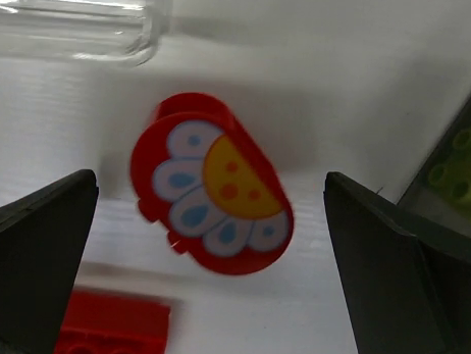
How much is the width of the painted flower? Roughly is fine. 3 centimeters
I'd like the distance from the camera to the painted flower. Roughly is fine. 13 centimeters
